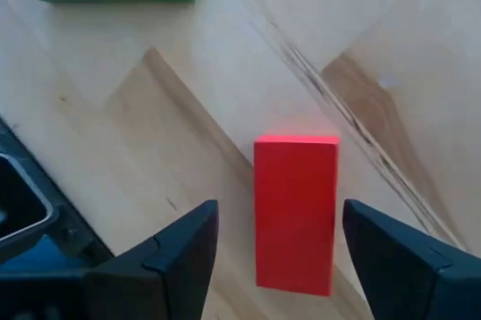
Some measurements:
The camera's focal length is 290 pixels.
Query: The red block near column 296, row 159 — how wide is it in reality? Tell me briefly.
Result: Approximately 2.9 centimetres.
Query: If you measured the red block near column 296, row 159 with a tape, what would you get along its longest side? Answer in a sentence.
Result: I'd put the red block near column 296, row 159 at 6.0 centimetres.
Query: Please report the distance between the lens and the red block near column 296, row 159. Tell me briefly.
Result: Around 10.1 centimetres.
